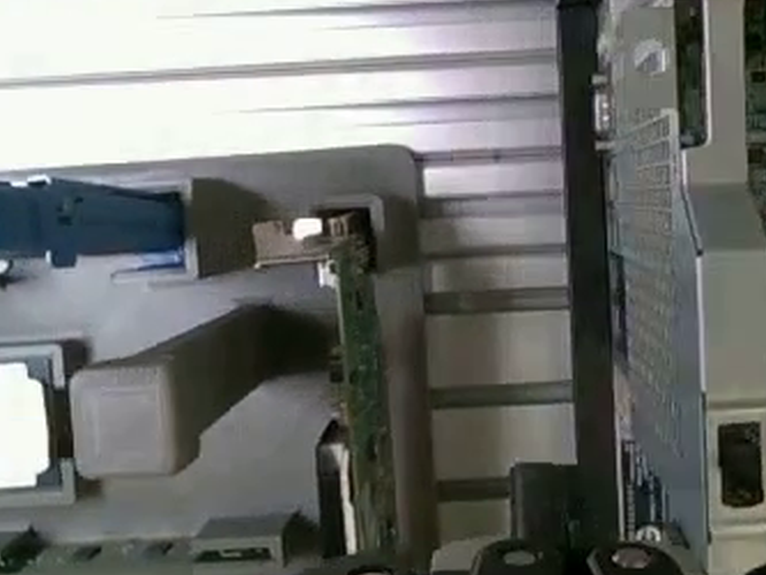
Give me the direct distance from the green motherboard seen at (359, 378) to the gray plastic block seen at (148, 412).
That's roughly 3.4 inches.

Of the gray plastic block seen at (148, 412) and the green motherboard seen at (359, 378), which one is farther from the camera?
The green motherboard is further.

